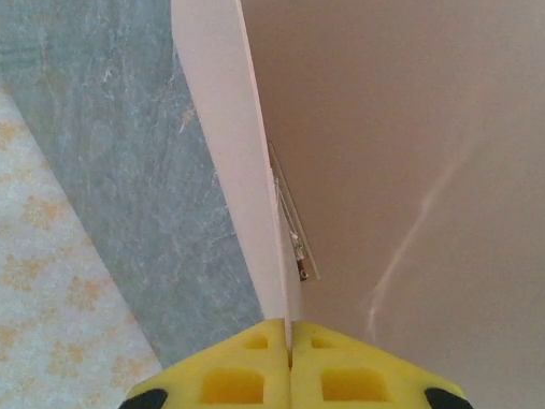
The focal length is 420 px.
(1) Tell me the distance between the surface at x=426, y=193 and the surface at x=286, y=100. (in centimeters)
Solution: approx 10.6 centimeters
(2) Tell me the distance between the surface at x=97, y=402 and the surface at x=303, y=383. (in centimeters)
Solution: approx 67.8 centimeters
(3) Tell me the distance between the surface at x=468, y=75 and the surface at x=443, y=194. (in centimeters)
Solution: approx 6.3 centimeters
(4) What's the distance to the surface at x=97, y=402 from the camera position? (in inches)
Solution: Roughly 25.0 inches from the viewpoint.
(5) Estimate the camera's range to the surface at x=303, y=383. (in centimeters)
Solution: The surface at x=303, y=383 sits about 6.6 centimeters away.
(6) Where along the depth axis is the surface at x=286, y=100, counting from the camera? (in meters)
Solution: Around 0.270 meters.
